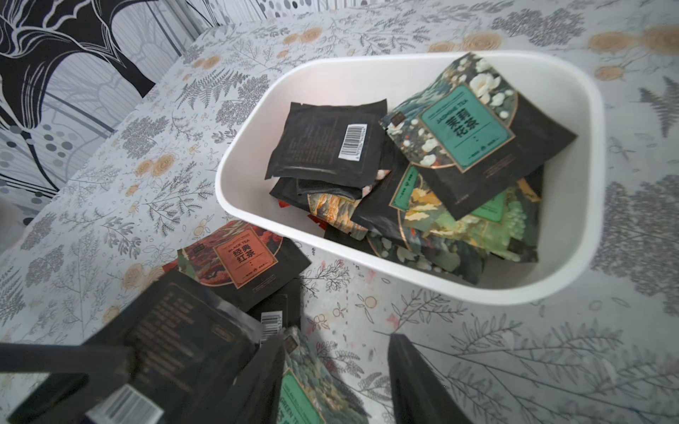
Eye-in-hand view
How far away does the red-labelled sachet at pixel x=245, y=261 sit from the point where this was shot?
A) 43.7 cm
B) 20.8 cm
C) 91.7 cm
B)
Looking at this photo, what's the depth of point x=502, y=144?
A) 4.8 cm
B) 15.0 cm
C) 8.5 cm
B)
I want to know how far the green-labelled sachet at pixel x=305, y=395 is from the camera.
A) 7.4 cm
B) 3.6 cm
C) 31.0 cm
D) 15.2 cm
D)
